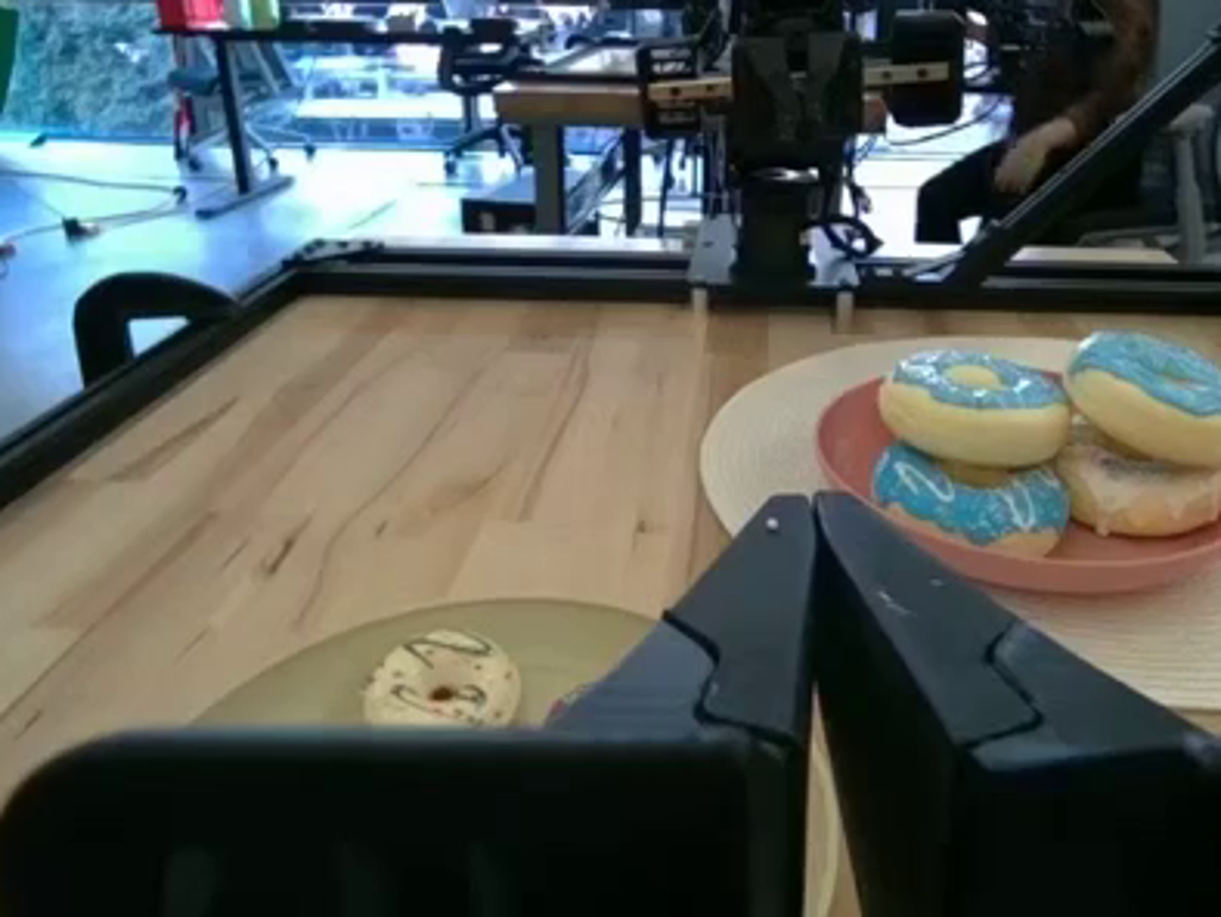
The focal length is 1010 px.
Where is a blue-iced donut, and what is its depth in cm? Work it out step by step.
Location: (977, 407)
Edges: (882, 393), (1068, 424)
Size in the image = √((1068 - 882)² + (424 - 393)²) = 189 px
Actual size ≈ 7.9 cm
Depth = focal length × actual size / size in the image = 1010 × 7.9 / 189 = 42.2 cm
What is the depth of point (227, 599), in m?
0.401
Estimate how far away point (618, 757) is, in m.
0.035
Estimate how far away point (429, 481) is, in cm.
49.6
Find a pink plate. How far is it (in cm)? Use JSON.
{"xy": [1101, 565], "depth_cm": 38.4}
